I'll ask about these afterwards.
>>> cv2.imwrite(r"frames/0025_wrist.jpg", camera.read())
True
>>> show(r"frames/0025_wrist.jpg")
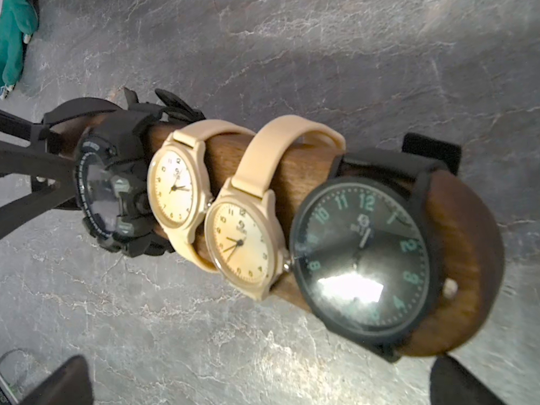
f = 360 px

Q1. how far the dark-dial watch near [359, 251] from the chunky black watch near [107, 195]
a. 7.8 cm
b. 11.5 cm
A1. b. 11.5 cm

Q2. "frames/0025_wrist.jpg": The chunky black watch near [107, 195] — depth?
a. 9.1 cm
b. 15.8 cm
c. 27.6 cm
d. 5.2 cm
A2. b. 15.8 cm

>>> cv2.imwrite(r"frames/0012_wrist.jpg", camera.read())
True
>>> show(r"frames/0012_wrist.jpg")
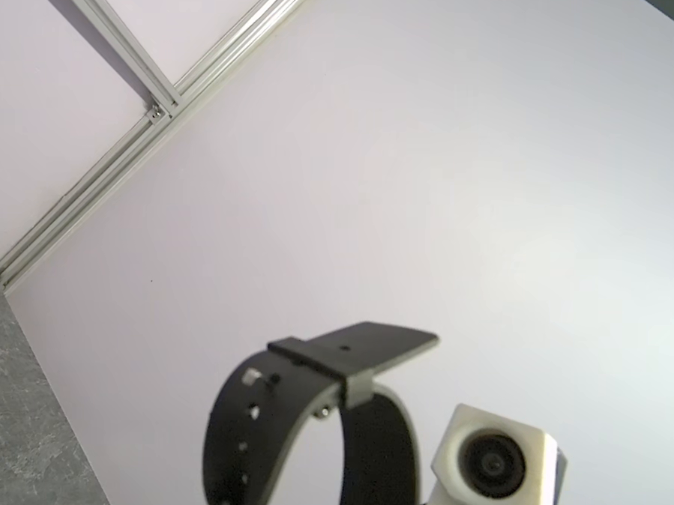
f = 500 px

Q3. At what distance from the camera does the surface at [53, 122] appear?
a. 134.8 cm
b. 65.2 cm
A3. b. 65.2 cm

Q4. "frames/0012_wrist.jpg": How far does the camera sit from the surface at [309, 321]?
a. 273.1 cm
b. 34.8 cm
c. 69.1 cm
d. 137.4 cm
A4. c. 69.1 cm

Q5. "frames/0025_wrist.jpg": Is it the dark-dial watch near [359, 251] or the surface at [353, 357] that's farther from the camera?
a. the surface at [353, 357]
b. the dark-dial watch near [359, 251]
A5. a. the surface at [353, 357]

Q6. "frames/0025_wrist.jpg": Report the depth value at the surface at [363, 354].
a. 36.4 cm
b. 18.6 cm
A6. b. 18.6 cm

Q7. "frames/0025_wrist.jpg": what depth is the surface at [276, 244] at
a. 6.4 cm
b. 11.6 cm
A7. b. 11.6 cm

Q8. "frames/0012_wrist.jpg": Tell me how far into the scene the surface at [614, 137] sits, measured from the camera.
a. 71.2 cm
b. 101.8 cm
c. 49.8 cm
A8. a. 71.2 cm

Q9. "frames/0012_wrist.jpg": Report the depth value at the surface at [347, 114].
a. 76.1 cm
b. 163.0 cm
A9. a. 76.1 cm

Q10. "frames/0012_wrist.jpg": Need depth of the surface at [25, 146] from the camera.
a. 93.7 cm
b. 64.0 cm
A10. b. 64.0 cm

